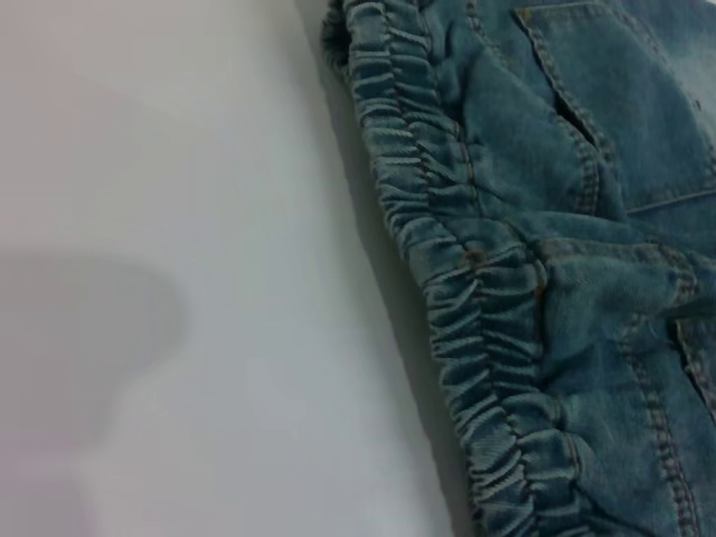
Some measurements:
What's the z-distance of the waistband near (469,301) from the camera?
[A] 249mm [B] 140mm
A
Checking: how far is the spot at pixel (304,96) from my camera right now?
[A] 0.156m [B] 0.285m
B
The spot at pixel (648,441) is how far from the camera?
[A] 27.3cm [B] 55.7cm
A
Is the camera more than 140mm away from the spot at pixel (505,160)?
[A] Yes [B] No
A
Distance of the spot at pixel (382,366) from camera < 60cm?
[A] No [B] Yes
B
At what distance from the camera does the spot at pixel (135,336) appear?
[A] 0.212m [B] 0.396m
A
